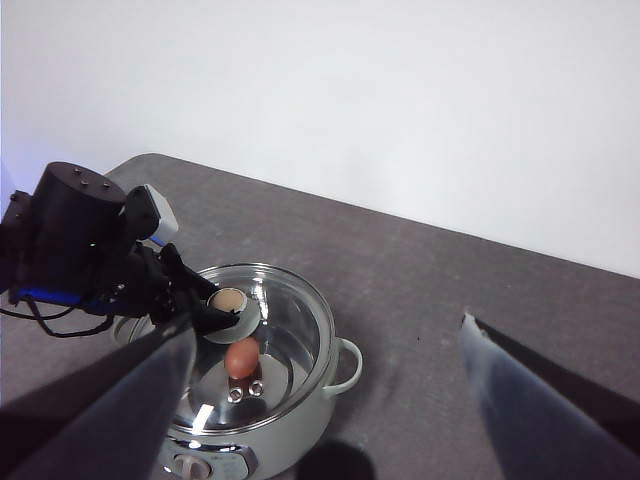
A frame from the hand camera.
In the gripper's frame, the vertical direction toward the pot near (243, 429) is down.
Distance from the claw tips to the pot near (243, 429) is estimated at 36.2 cm.
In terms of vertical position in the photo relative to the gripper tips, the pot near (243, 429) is further down.
